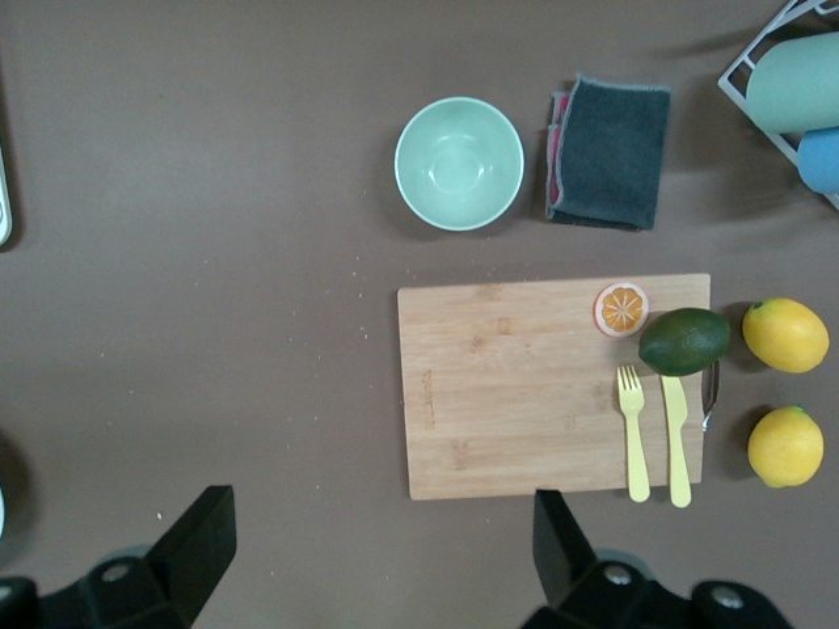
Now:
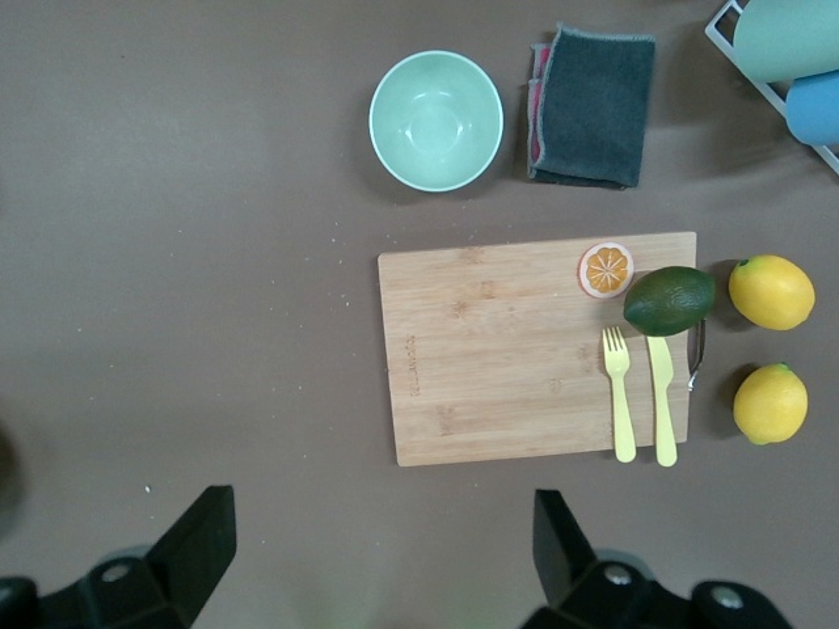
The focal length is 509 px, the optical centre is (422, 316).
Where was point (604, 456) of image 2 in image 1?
[618, 495]
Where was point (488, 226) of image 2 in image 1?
[506, 263]
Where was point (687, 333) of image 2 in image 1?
[701, 373]
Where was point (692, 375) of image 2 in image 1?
[706, 415]
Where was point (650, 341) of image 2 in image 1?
[665, 380]
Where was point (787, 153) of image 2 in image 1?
[799, 200]
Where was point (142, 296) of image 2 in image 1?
[165, 324]
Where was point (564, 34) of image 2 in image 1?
[583, 84]
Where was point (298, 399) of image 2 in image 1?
[313, 429]
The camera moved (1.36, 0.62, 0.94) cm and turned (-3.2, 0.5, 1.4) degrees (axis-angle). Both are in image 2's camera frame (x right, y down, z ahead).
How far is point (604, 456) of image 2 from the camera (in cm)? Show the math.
Same point in image 1: (618, 495)
Lens distortion: small
Corrected for the turn = (618, 495) rotated by (3.2, -0.5, -1.4) degrees = (613, 458)
Shift in x = 613 - 604 = 9 px, too small to triangulate
Estimated depth: about 58.7 cm
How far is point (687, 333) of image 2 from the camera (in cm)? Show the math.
Same point in image 1: (701, 373)
Lens distortion: small
Corrected for the turn = (701, 373) rotated by (3.2, -0.5, -1.4) degrees = (695, 337)
Shift in x = 695 - 687 = 8 px, too small to triangulate
Estimated depth: about 54.7 cm
